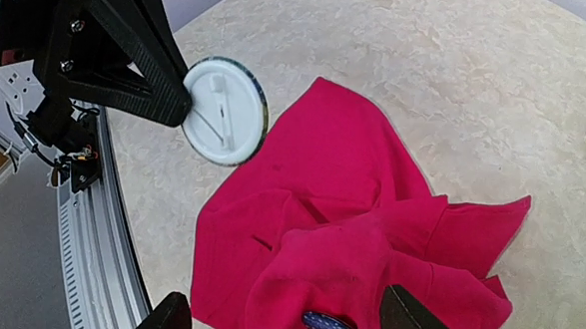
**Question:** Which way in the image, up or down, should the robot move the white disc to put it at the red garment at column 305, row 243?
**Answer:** down

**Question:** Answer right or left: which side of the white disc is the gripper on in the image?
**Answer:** right

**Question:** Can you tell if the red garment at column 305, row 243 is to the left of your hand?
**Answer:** nope

